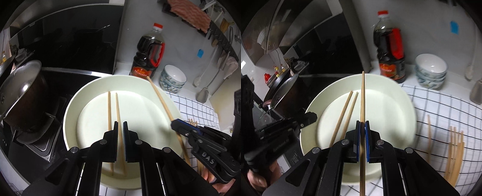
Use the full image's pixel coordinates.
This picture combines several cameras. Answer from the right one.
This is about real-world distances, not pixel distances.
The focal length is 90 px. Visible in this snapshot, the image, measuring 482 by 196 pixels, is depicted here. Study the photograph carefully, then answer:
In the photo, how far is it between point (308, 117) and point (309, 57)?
528 mm

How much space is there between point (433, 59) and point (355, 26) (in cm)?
30.5

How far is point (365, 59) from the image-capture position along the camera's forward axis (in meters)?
0.372

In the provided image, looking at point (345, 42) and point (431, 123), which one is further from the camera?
point (345, 42)

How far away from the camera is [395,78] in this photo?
1.002ft

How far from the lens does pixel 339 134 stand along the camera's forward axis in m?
0.237

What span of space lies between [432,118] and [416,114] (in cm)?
5.4

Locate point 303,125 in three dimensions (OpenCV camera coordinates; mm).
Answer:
(-95, 36, 127)

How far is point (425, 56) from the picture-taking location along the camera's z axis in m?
0.238

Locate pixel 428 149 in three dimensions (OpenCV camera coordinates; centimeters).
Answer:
(16.4, 11.6, 16.5)

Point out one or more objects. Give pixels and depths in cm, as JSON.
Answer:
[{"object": "dark sauce bottle", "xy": [390, 51], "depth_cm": 24.7}, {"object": "large cream plate", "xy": [391, 90], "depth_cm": 24.3}]

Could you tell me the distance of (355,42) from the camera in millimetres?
284

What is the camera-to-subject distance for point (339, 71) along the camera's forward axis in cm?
45.3

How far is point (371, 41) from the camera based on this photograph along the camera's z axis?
1.088 feet

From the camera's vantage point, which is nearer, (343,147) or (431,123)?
(343,147)

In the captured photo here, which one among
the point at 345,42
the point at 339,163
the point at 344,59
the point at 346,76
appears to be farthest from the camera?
the point at 346,76

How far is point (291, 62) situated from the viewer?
585 millimetres

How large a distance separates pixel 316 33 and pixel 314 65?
0.261 meters
